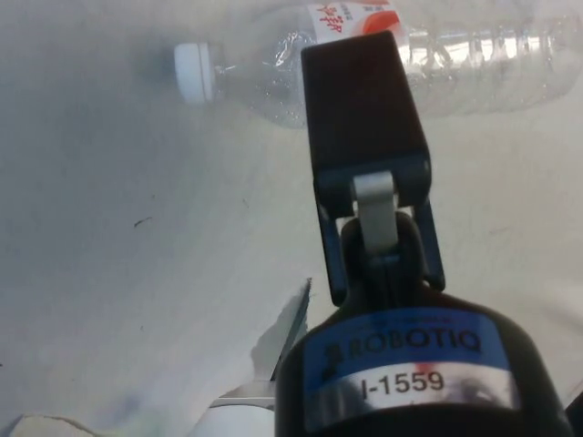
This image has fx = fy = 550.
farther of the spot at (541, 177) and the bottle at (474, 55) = spot at (541, 177)
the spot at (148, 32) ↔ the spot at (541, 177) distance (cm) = 31.8
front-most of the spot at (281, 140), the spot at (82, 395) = spot at (281, 140)
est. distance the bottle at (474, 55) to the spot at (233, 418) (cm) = 43.8
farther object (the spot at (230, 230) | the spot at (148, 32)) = spot at (230, 230)
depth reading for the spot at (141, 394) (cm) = 55.9
